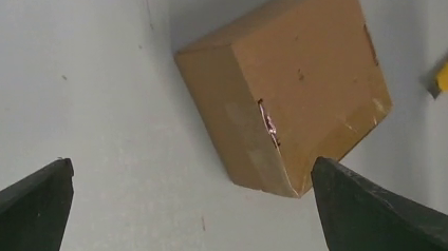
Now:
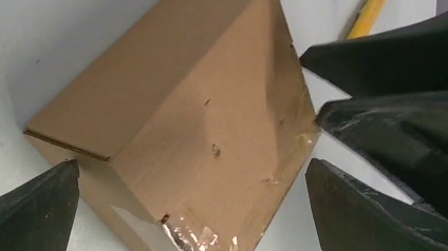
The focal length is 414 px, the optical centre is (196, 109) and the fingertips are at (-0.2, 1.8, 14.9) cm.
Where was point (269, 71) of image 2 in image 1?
[344, 37]
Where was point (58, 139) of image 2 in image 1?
[195, 49]
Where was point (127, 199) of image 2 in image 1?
[236, 84]
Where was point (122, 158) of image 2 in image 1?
[237, 44]
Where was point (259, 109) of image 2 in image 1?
[336, 62]
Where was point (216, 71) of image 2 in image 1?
[302, 19]
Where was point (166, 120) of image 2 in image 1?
[267, 34]
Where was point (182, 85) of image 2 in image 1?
[280, 18]
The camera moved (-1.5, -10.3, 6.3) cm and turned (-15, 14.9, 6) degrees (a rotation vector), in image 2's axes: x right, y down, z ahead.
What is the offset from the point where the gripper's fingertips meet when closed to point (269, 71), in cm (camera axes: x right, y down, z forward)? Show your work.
Match in image 1: (344, 37)
Lens distortion: small
With the camera's turn undone = (344, 37) rotated by (15, -14.9, -6) degrees = (223, -86)
Disparity in y = -86 − 71 = -157 px
Pixels from centre = -86 − 109 = -195 px
Depth = (focal length × move down − pixels from centre × move ahead) ÷ disparity = (414 × (-10.3) − (-195) × 6.3) ÷ (-157) = (-4264.2 − (-1228.5)) ÷ (-157) = -3035.7 ÷ (-157) = 19.3 cm
Right of the camera = (x − centre x) × depth ÷ focal length = (269 − 196) × 19.3 ÷ 414 = 3.4 cm
Down from the camera = (y − centre y) × depth ÷ focal length = (71 − 109) × 19.3 ÷ 414 = -1.8 cm
From the fingertips = (right, down, depth) − fingertips = (3.4, -1.8, 19.3) − (-0.2, 1.8, 14.9) = (3.6, -3.6, 4.4) cm
Is that point where the fingertips would close? no
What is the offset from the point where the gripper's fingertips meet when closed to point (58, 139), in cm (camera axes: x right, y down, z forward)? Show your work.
Match in image 1: (195, 49)
Lens distortion: small
With the camera's turn undone = (195, 49) rotated by (15, -14.9, -6) degrees = (66, -68)
Disparity in y = -68 − 139 = -207 px
Pixels from centre = -68 − 109 = -177 px
Depth = (focal length × move down − pixels from centre × move ahead) ÷ disparity = (414 × (-10.3) − (-177) × 6.3) ÷ (-207) = (-4264.2 − (-1115.1)) ÷ (-207) = -3149.1 ÷ (-207) = 15.2 cm
Right of the camera = (x − centre x) × depth ÷ focal length = (58 − 196) × 15.2 ÷ 414 = -5.1 cm
Down from the camera = (y − centre y) × depth ÷ focal length = (139 − 109) × 15.2 ÷ 414 = 1.1 cm
From the fingertips = (right, down, depth) − fingertips = (-5.1, 1.1, 15.2) − (-0.2, 1.8, 14.9) = (-4.9, -0.7, 0.3) cm
Is that point where the fingertips would close? maybe
